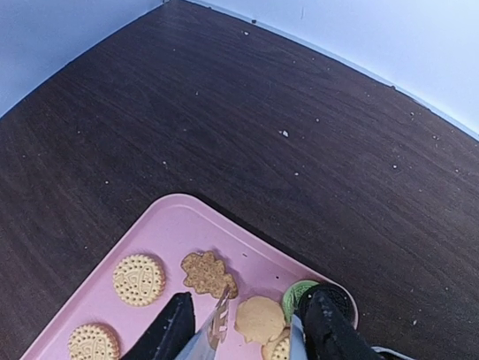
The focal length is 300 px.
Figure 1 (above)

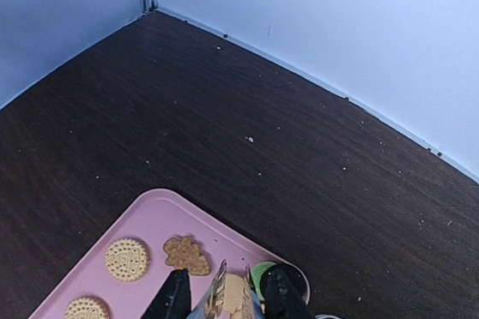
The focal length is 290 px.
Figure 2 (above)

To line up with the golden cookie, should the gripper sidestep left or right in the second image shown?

Left.

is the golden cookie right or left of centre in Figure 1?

Left.

